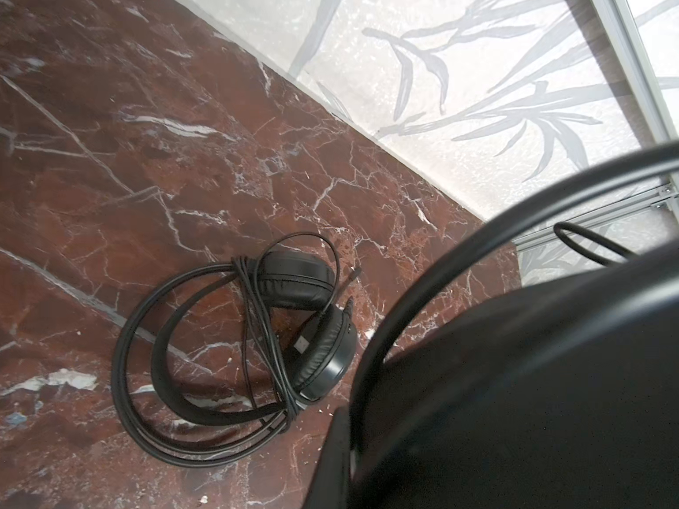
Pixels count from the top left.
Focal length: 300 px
depth of the spot at pixel (179, 377)	314 mm
depth of the spot at pixel (44, 89)	326 mm
depth of the spot at pixel (214, 489)	302 mm
depth of the spot at pixel (204, 414)	285 mm
depth of the spot at pixel (121, 111)	361 mm
